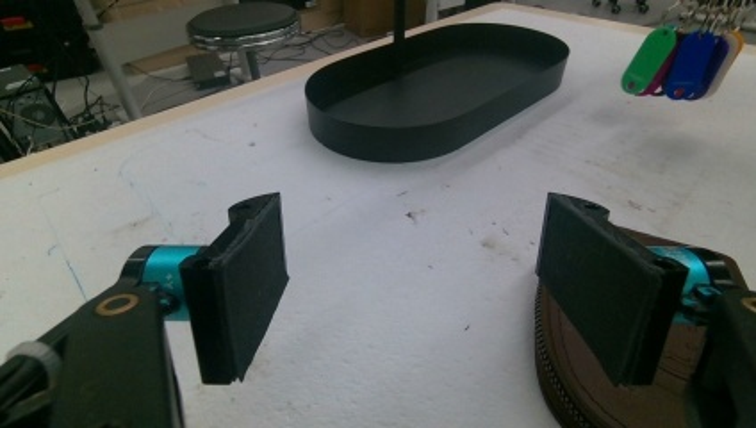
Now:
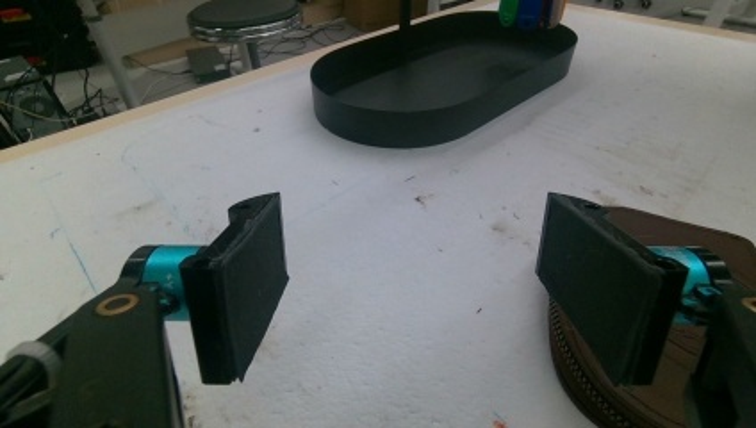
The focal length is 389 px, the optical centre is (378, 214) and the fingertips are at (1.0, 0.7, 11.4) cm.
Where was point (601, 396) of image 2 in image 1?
[577, 410]
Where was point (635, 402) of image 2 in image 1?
[605, 416]
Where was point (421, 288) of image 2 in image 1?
[411, 305]
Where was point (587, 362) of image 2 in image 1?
[568, 381]
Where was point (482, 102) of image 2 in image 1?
[475, 115]
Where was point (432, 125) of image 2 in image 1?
[425, 139]
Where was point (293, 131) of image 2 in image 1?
[288, 145]
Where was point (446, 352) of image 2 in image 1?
[434, 370]
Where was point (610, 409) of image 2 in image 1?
[585, 422]
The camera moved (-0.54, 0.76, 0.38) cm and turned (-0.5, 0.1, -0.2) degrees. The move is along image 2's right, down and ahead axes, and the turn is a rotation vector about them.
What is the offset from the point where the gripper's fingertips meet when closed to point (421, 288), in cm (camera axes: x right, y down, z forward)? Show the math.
Match in image 1: (411, 305)
Lens distortion: small
With the camera's turn undone = (411, 305) rotated by (0.5, -0.1, 0.2) degrees = (410, 302)
Parallax in y = 302 − 288 = 14 px
Pixels from centre = 302 − 214 = 88 px
Depth = (focal length × move down − pixels from centre × move ahead) ÷ parallax = (389 × 0.76 − 88 × 0.38) ÷ 14 = (295.64 − 33.44) ÷ 14 = 262.2 ÷ 14 = 18.7 cm
Right of the camera = (x − centre x) × depth ÷ focal length = (421 − 378) × 18.7 ÷ 389 = 2.1 cm
Down from the camera = (y − centre y) × depth ÷ focal length = (288 − 214) × 18.7 ÷ 389 = 3.6 cm
From the fingertips = (right, down, depth) − fingertips = (2.1, 3.6, 18.7) − (1.0, 0.7, 11.4) = (1.1, 2.9, 7.3) cm
If I closed now, would that point be between the fingertips? no
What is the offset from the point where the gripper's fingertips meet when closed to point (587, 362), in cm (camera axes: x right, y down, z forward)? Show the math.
Match in image 1: (568, 381)
Lens distortion: small
With the camera's turn undone = (568, 381) rotated by (0.5, -0.1, 0.2) degrees = (566, 378)
Parallax in x = 566 − 587 = -21 px
Pixels from centre = 566 − 378 = 188 px
Depth = (focal length × move right − pixels from centre × move ahead) ÷ parallax = (389 × (-0.54) − 188 × 0.38) ÷ (-21) = (-210.06 − 71.44) ÷ (-21) = -281.5 ÷ (-21) = 13.4 cm
Right of the camera = (x − centre x) × depth ÷ focal length = (587 − 378) × 13.4 ÷ 389 = 7.2 cm
Down from the camera = (y − centre y) × depth ÷ focal length = (362 − 214) × 13.4 ÷ 389 = 5.1 cm
From the fingertips = (right, down, depth) − fingertips = (7.2, 5.1, 13.4) − (1.0, 0.7, 11.4) = (6.2, 4.4, 2.0) cm
If I closed now, would that point be between the fingertips? no
